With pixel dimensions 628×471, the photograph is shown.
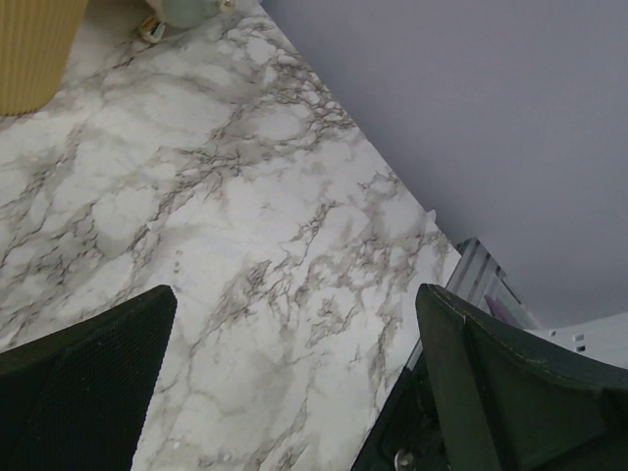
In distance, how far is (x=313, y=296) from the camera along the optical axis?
1.581 ft

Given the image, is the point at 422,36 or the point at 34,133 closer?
the point at 34,133

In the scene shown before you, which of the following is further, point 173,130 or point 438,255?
point 438,255

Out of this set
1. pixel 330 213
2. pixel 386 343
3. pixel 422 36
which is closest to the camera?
pixel 386 343

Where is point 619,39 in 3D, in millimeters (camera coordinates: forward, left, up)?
(485, -351, 224)

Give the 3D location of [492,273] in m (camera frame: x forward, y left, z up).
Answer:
(0.718, -0.302, -0.064)

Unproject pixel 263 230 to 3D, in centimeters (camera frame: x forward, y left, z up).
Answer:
(47.8, 5.7, 0.6)

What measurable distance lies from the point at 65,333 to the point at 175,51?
486 millimetres

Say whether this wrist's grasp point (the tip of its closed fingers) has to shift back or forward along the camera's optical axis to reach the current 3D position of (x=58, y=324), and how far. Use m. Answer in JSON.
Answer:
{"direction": "forward", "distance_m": 0.177}

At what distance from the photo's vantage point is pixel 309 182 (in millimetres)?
551

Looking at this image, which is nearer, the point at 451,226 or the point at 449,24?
the point at 449,24

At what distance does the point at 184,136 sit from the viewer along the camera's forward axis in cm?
46.6

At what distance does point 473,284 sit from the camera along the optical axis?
0.674m

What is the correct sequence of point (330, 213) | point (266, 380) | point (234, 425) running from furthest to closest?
1. point (330, 213)
2. point (266, 380)
3. point (234, 425)

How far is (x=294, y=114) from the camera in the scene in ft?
1.928

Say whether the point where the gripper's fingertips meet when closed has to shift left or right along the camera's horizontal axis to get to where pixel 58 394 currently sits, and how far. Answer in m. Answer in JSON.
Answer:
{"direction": "left", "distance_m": 0.042}

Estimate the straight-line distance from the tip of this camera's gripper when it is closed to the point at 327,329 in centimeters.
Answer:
33.7

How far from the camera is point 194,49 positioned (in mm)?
526

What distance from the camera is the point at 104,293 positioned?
13.94 inches

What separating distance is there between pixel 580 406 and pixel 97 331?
0.097m

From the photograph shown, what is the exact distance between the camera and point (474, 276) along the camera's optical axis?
2.245ft

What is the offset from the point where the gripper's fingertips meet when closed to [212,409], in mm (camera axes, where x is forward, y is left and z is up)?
(219, 82, -131)

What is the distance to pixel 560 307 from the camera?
2.320 feet

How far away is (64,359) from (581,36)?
2.014 feet

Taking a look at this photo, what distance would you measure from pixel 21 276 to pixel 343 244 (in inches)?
13.50

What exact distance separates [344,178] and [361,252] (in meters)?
0.112
